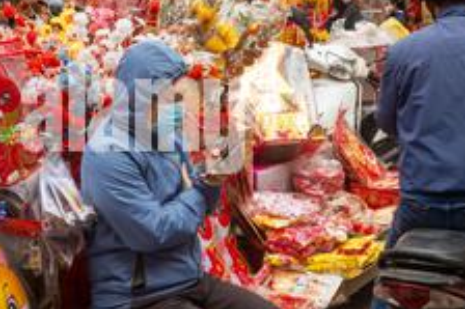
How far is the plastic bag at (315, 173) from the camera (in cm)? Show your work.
Opposite edges: (291, 172), (345, 172)
Actual size ≈ 30.8 cm
Size in the image = 345 − 291 = 54 px
Focal length ≈ 850 px
Depth = focal length × actual size ÷ size in the image = 850 × 30.8 ÷ 54 = 484.8 cm
